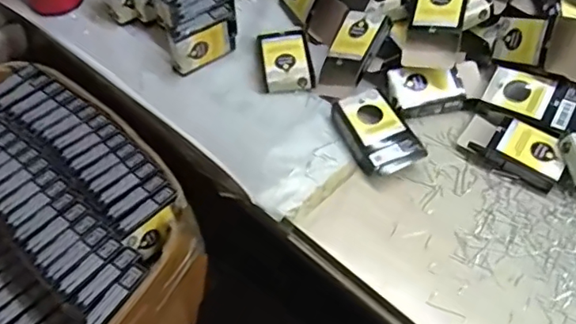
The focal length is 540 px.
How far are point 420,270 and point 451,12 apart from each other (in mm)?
267

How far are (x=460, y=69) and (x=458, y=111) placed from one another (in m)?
0.049

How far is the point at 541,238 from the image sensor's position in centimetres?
47.2

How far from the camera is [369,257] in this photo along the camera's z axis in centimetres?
47.2

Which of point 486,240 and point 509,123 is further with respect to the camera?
point 509,123

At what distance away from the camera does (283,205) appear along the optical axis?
0.509 meters

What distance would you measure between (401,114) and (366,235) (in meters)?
0.144

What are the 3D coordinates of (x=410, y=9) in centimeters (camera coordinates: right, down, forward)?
(13.3, -16.4, 57.7)

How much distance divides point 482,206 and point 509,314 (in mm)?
104

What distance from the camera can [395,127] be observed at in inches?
21.00

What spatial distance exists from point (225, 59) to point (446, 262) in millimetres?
335

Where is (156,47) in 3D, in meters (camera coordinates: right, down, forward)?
(-0.156, -0.136, 0.652)

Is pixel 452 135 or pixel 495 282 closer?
pixel 495 282

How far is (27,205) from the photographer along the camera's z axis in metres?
0.542

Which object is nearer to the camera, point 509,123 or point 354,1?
point 509,123

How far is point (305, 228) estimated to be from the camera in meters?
0.489

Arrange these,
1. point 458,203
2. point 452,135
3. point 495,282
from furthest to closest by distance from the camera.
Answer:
point 452,135
point 458,203
point 495,282

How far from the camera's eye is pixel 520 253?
1.522 feet

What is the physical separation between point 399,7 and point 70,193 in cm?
39.6

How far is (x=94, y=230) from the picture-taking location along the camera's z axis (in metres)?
0.524

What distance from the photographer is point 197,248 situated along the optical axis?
22.28 inches

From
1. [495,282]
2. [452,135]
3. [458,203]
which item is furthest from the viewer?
[452,135]

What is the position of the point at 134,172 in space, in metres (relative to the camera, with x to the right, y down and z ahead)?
(-0.158, 0.010, 0.567)
